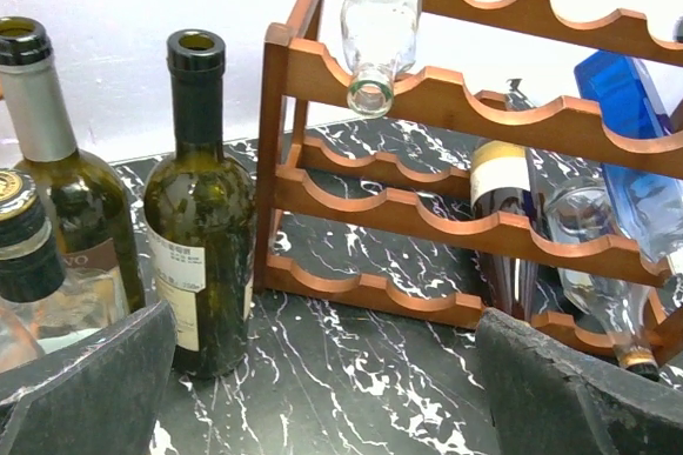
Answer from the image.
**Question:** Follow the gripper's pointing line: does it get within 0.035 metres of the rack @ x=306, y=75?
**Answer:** Nope

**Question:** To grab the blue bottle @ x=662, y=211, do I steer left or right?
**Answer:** For the blue bottle @ x=662, y=211, it's right.

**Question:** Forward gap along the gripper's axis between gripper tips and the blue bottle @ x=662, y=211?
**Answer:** It's 0.221 metres.

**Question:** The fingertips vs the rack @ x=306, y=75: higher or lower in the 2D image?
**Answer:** In the 2D image, the fingertips appear lower than the rack @ x=306, y=75.

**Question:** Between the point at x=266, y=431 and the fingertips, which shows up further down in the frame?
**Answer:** The point at x=266, y=431 is further down in the frame.

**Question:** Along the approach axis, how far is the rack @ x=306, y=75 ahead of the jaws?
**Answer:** Approx. 0.232 metres.

